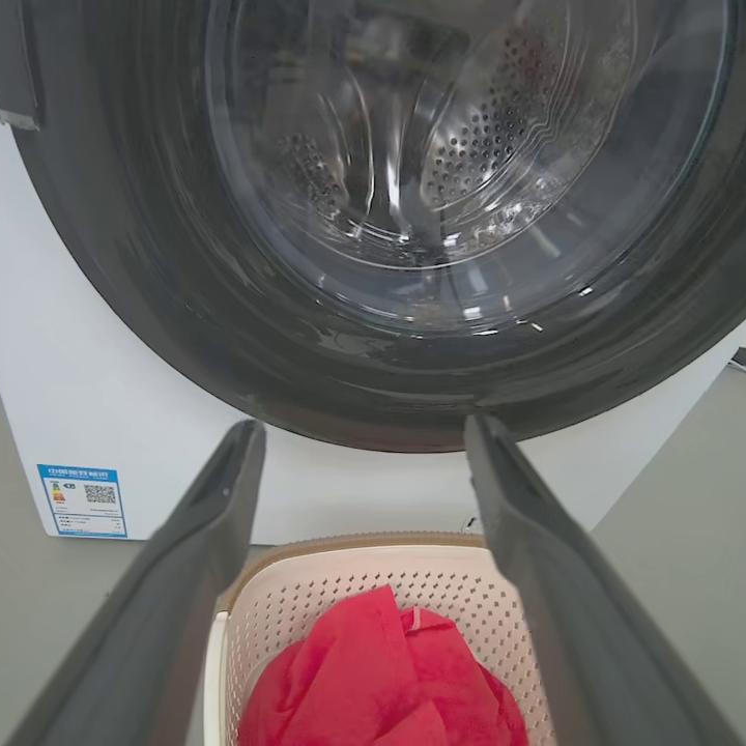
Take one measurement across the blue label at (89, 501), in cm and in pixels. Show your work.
True size ≈ 7.2 cm
Edges: (46, 500), (121, 502)
Size in pixels = √((121 − 46)² + (502 − 500)²) = 75 px
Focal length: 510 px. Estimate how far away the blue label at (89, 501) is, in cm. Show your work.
Distance from the camera = focal length × true size ÷ size in pixels = 510 × 7.2 ÷ 75 = 49.0 cm
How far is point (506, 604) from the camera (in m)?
0.465
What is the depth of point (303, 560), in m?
0.442
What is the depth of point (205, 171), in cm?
31.0
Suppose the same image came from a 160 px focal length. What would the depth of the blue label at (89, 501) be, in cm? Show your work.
Distance from the camera = focal length × true size ÷ size in pixels = 160 × 7.2 ÷ 75 = 15.4 cm
